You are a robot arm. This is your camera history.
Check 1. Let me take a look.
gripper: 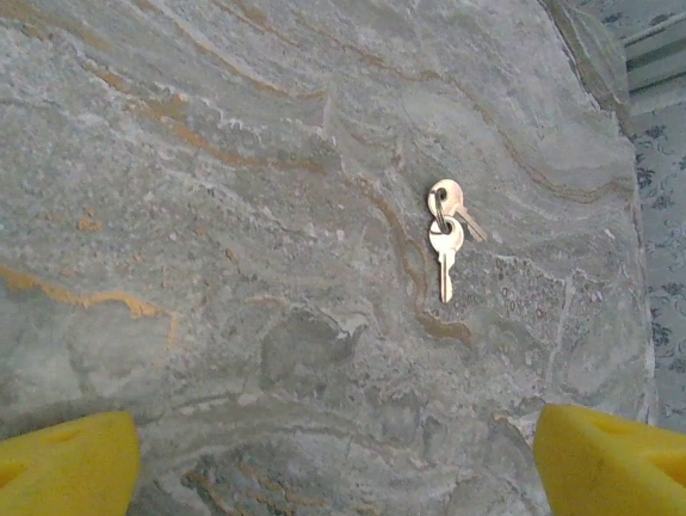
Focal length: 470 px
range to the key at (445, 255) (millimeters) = 167
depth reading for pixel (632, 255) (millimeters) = 276
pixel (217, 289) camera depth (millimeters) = 115
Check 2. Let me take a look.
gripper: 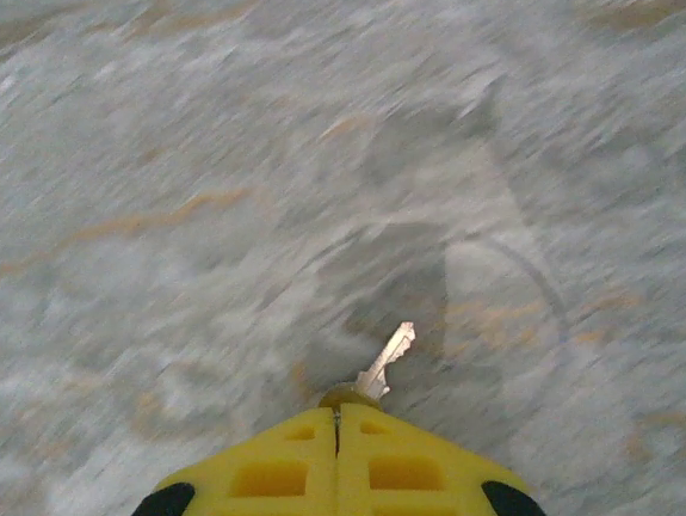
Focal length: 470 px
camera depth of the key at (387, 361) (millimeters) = 102
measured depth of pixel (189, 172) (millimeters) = 108
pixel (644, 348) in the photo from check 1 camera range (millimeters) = 272
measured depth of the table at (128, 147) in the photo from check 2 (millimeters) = 109
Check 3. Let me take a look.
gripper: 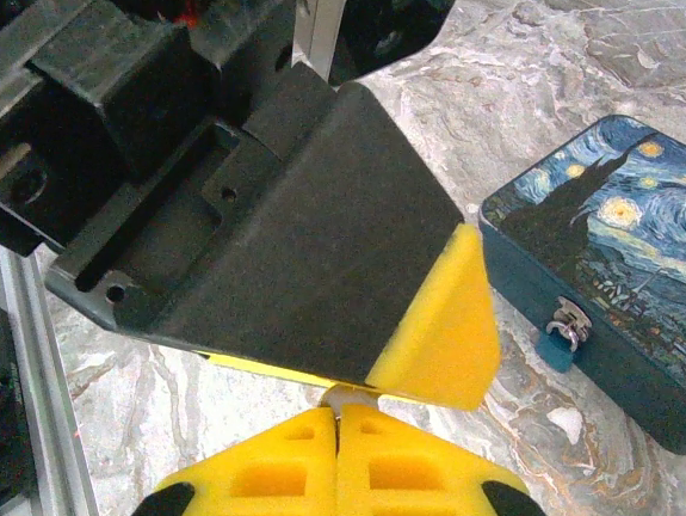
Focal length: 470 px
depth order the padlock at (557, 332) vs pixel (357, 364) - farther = padlock at (557, 332)
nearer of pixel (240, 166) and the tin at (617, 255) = pixel (240, 166)
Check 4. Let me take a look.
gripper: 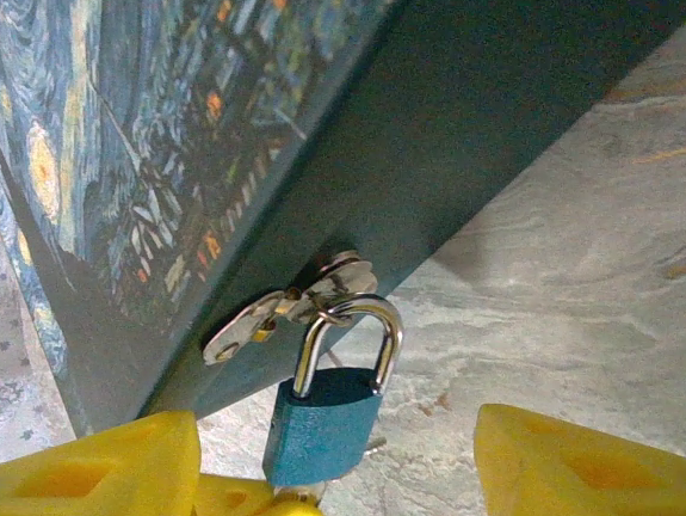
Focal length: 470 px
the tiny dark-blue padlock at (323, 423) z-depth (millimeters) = 100
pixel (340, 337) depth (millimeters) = 155
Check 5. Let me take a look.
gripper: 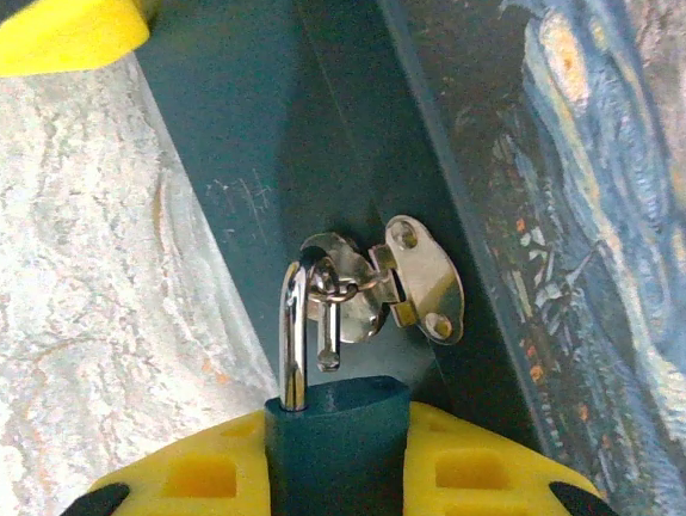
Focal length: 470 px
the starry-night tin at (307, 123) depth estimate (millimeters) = 91
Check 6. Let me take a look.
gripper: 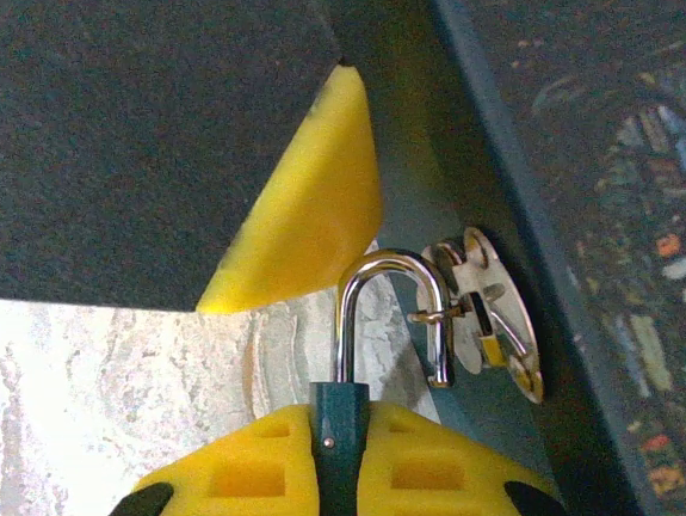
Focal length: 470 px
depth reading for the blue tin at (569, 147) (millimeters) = 54
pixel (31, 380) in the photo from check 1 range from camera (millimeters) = 89
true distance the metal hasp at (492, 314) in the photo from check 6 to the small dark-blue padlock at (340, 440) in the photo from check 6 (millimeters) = 31
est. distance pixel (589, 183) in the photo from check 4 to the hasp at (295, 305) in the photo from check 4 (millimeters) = 65
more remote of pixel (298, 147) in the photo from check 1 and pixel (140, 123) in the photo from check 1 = pixel (298, 147) in the photo from check 1
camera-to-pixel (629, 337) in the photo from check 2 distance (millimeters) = 99
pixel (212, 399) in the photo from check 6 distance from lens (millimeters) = 115
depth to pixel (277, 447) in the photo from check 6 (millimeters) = 74
